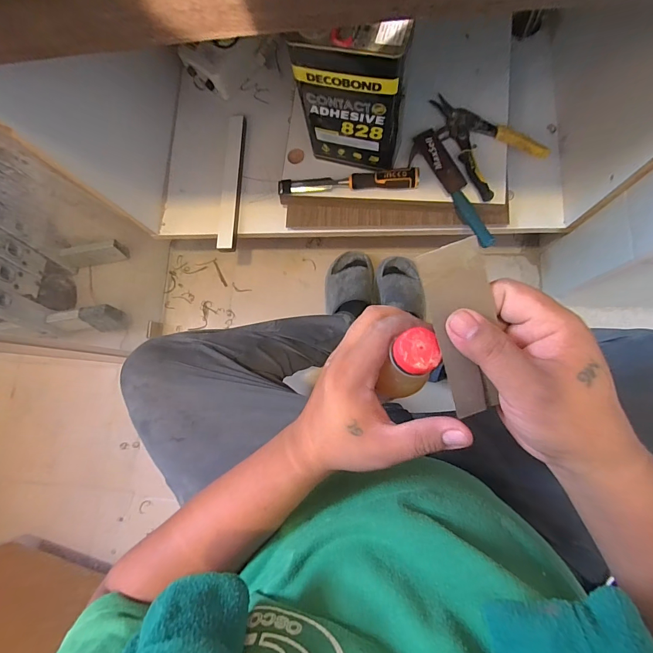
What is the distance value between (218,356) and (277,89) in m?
0.677

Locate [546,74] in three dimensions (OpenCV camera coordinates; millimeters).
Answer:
(464, -532, 727)

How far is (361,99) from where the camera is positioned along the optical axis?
0.532 meters

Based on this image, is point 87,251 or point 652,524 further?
point 87,251

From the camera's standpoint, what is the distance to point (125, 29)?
317 millimetres

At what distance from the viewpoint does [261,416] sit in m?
0.462

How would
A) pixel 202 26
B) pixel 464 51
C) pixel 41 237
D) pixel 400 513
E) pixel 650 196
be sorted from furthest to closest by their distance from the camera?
pixel 41 237
pixel 464 51
pixel 650 196
pixel 202 26
pixel 400 513

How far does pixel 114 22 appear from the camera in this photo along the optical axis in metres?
0.309

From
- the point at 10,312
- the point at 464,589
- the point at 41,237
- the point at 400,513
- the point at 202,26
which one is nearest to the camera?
the point at 464,589

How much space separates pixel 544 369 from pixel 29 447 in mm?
1260

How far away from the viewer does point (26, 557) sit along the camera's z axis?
772 millimetres

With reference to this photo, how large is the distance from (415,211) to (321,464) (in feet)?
1.876

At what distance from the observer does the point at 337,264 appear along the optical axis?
828 millimetres

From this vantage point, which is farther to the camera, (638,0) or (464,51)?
(464,51)

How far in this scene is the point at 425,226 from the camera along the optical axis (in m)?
0.691

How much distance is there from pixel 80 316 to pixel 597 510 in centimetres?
99.6

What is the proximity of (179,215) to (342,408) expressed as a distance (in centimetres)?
70.5

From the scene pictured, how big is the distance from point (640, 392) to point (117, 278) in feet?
3.728

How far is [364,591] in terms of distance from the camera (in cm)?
23.4

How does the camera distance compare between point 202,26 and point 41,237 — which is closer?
point 202,26

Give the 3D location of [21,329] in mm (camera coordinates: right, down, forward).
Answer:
(-738, 8, 834)

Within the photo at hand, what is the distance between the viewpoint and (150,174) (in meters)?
0.763

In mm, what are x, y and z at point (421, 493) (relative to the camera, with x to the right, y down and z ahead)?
(81, 143, 294)
